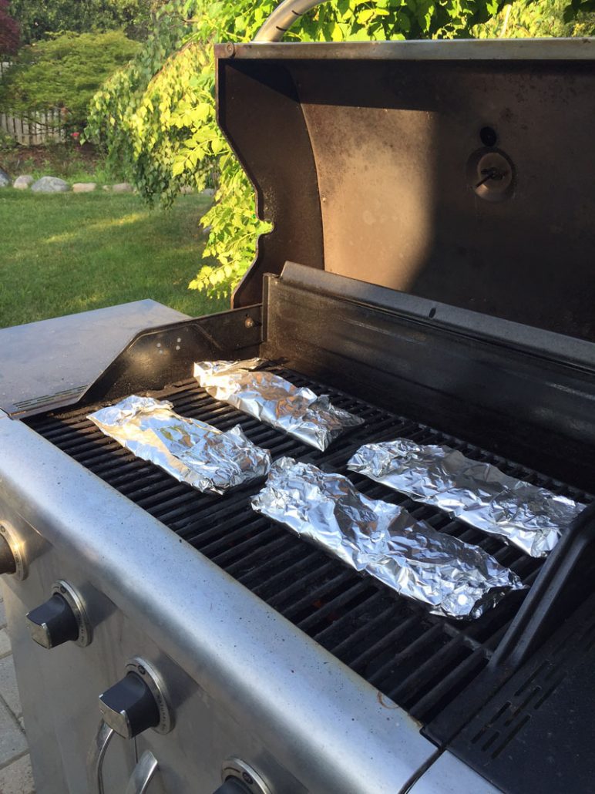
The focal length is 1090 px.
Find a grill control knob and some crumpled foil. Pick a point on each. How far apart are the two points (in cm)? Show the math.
Grill control knob: at (136, 702), depth ~ 89.4 cm
Crumpled foil: at (384, 540), depth ~ 96.4 cm
Gap across the image ~ 24.3 cm
Depth gap = 96.4 - 89.4 = 7.0 cm
Distance = sqrt(gap across the image**2 + depth gap**2) = sqrt(24.3**2 + 7.0**2) = 25.3 cm
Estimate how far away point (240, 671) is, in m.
0.805
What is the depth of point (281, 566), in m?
0.953
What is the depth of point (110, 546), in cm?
91.4
